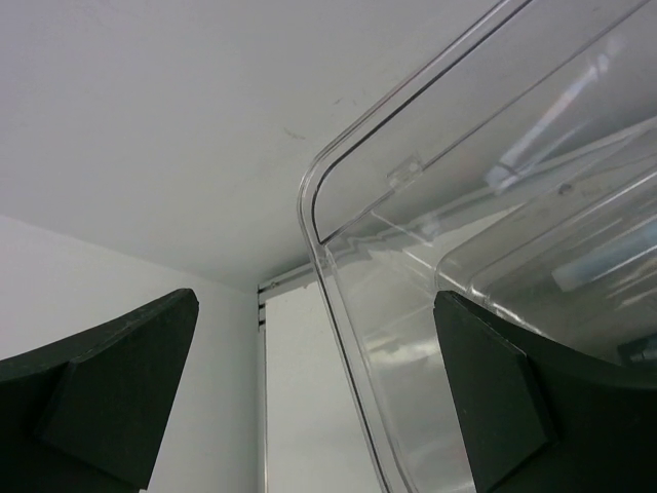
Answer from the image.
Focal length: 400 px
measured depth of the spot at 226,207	535 millimetres
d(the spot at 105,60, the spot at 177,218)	244 millimetres
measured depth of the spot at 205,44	328 millimetres
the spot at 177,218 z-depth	547 millimetres
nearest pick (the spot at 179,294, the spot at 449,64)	The spot at 179,294
